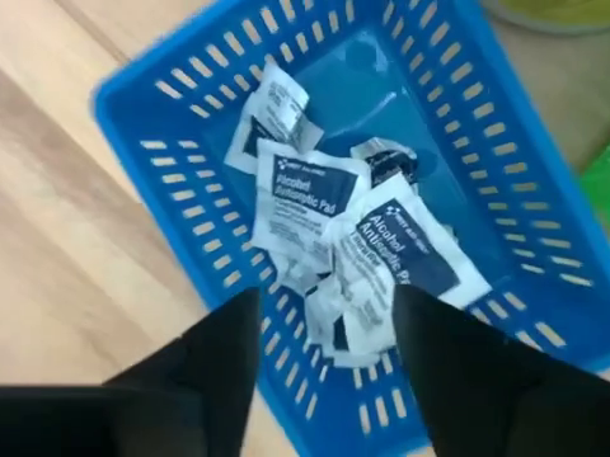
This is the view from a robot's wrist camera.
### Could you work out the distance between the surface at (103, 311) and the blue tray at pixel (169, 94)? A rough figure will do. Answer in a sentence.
I get 5in.

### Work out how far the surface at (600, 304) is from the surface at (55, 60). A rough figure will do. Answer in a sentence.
The distance is about 9in.

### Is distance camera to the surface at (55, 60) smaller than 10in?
Yes.

